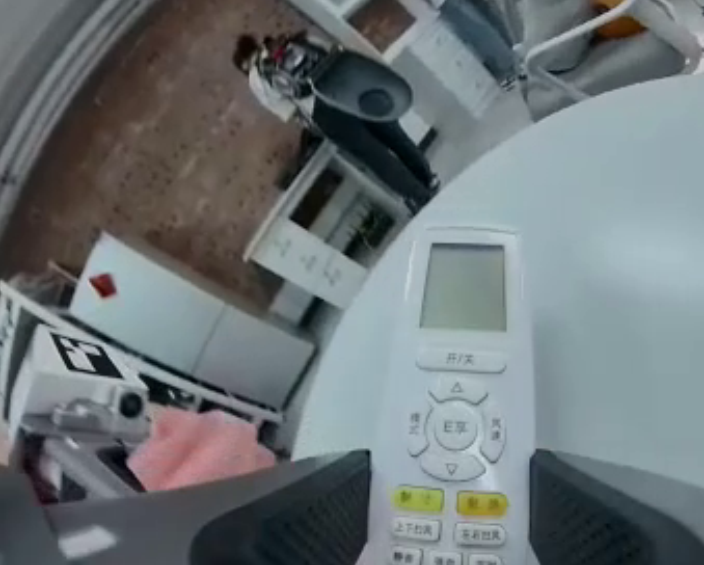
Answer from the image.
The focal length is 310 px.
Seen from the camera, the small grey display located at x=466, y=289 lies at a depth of 102 millimeters.
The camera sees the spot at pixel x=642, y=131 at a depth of 126 millimeters.
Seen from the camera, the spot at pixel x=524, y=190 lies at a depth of 201 millimeters.
